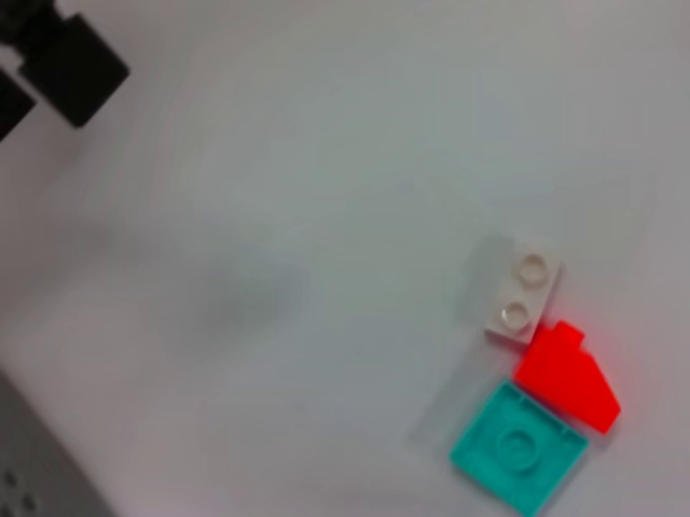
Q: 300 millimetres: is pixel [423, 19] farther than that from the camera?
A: No.
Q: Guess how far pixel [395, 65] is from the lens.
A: Around 228 millimetres.
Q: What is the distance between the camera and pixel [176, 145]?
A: Around 250 millimetres.
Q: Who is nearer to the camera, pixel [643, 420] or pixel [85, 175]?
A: Pixel [643, 420].
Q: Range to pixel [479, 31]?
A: Around 221 millimetres.
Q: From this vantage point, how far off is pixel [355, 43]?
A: Around 232 millimetres.
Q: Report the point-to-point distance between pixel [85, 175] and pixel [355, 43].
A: Around 116 millimetres.
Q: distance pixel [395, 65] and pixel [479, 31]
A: Around 30 millimetres.
